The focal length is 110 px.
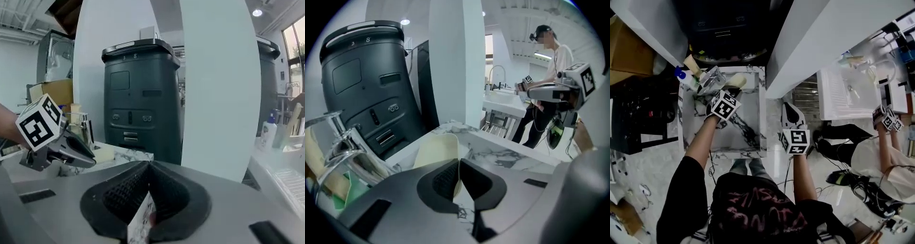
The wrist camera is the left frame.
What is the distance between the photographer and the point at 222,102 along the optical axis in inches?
9.60

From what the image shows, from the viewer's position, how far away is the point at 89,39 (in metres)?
0.672

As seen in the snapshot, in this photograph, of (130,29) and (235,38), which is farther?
(130,29)

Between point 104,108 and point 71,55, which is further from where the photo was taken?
point 71,55

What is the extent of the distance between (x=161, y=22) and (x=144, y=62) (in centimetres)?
503.0

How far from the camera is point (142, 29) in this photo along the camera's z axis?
1499 millimetres

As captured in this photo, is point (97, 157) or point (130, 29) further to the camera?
point (130, 29)

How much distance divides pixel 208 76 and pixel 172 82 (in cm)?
43.3

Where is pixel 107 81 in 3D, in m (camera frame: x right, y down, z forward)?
(-0.332, -0.294, 0.707)

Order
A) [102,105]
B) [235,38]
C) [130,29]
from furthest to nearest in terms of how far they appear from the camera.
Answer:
1. [130,29]
2. [102,105]
3. [235,38]

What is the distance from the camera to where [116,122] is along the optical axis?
29.08 inches

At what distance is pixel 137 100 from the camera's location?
2.165ft

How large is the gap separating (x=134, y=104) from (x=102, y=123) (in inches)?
20.64

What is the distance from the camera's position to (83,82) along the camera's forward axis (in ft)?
2.395

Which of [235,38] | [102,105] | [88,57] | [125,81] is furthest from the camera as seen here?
[102,105]

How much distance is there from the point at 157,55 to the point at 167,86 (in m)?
0.209

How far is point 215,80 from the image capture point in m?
0.236

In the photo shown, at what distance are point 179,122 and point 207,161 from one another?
1.598ft

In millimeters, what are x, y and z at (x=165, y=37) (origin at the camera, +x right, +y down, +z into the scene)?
(694, -4381, 4458)

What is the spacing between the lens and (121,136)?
74.6 cm

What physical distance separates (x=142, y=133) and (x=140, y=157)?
363mm

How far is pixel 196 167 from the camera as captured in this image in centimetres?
31.0

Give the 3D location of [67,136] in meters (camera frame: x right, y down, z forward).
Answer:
(-0.205, 0.041, 0.214)
